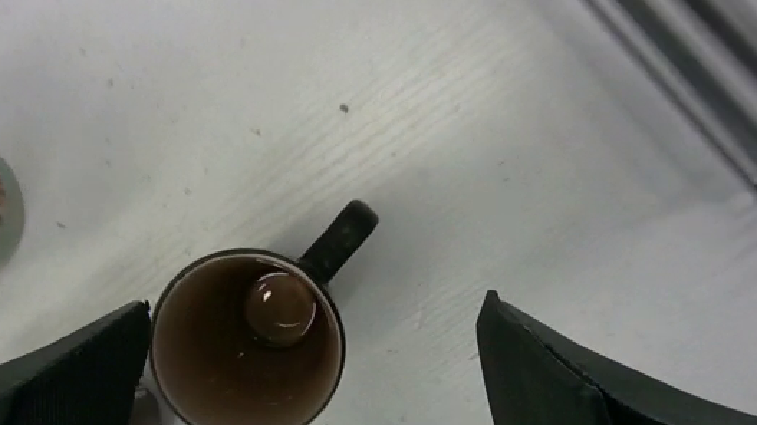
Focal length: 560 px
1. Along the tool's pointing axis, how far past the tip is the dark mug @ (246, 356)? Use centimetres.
4.9 cm.
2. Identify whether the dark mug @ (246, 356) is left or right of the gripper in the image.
Left.
